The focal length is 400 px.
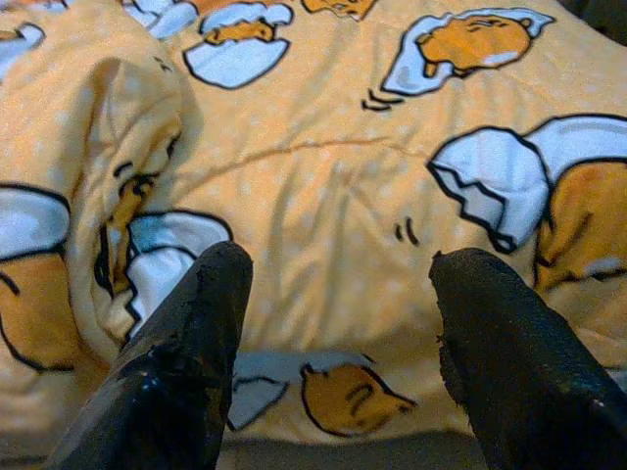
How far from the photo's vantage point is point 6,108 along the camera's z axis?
1.180 feet

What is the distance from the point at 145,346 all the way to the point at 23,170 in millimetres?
297

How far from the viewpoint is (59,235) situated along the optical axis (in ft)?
0.95

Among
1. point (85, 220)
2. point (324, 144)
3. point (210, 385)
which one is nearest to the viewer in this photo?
point (210, 385)

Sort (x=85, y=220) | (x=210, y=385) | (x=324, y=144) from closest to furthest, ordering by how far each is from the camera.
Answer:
(x=210, y=385)
(x=85, y=220)
(x=324, y=144)

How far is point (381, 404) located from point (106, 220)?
13.34 inches

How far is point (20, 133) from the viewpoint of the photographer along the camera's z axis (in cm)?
30.7

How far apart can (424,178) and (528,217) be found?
9.0 cm

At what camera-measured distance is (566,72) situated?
0.39 m

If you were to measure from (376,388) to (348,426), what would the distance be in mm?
73

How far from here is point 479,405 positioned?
3.05 inches

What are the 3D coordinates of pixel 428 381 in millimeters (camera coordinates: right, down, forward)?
(115, 150, 400)

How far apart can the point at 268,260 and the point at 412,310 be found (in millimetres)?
133

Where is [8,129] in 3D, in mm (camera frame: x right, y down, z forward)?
(-257, -86, 332)

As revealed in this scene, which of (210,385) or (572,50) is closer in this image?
(210,385)

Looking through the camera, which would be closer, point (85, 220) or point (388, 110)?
point (85, 220)

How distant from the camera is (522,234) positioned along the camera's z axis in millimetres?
330

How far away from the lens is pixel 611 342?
1.255ft

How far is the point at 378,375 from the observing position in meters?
0.43

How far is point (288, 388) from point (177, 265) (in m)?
0.21

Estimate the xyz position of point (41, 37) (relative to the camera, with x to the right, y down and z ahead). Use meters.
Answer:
(-0.293, -0.209, 0.426)

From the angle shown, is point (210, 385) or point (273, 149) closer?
point (210, 385)

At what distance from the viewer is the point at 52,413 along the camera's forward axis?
304 millimetres
